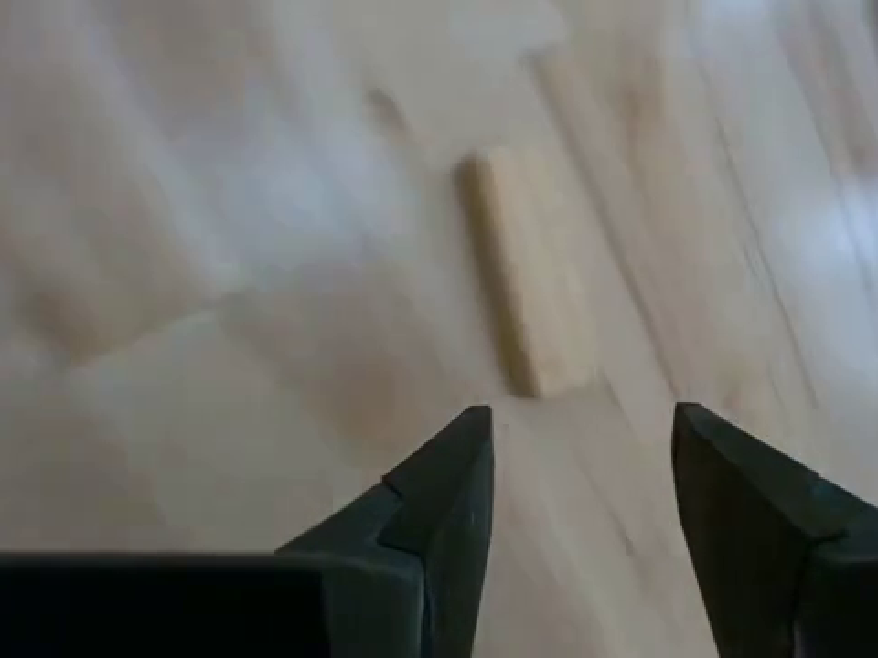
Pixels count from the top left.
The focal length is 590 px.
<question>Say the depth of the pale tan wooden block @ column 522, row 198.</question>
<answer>19.7 centimeters</answer>
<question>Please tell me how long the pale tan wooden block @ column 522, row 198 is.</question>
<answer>8.4 centimeters</answer>
